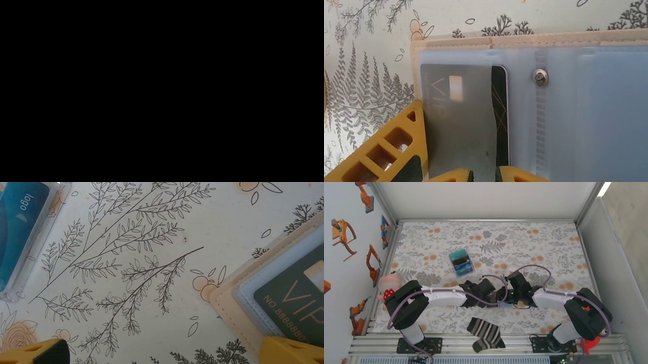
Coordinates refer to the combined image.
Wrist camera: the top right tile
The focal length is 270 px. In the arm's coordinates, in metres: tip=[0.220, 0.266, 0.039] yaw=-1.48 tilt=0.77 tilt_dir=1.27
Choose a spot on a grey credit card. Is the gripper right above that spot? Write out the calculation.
Grey credit card: pixel (459, 118)
Where the gripper would land: (520, 158)
Error right in the picture ≈ -0.035 m
Error up in the picture ≈ 0.010 m
Picture right, in the arm's axes = (cos(yaw), sin(yaw)) = (cos(-1.48), sin(-1.48)) = (0.091, -0.996)
Picture up, in the arm's axes = (-sin(yaw), cos(yaw)) = (0.996, 0.091)
Move = error right · picture right + error up · picture up = -0.035 · (0.091, -0.996) + 0.010 · (0.996, 0.091) = (0.007, 0.036) m
New position = tip + move = (0.220, 0.266) + (0.007, 0.036) = (0.227, 0.302) m
Distance to move = √(0.007² + 0.036²) = 0.037 m
Lined up (within 0.02 m)? 0.037 ≥ 0.02, so no
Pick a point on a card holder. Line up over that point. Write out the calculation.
Card holder: pixel (617, 125)
Where the gripper would land: (520, 158)
Error right in the picture ≈ 0.035 m
Error up in the picture ≈ 0.023 m
Picture right, in the arm's axes = (cos(yaw), sin(yaw)) = (cos(-1.48), sin(-1.48)) = (0.091, -0.996)
Picture up, in the arm's axes = (-sin(yaw), cos(yaw)) = (0.996, 0.091)
Move = error right · picture right + error up · picture up = 0.035 · (0.091, -0.996) + 0.023 · (0.996, 0.091) = (0.026, -0.033) m
New position = tip + move = (0.220, 0.266) + (0.026, -0.033) = (0.246, 0.233) m
Distance to move = √(0.026² + (-0.033)²) = 0.042 m
Lined up before moving (within 0.02 m)? 0.042 ≥ 0.02, so no
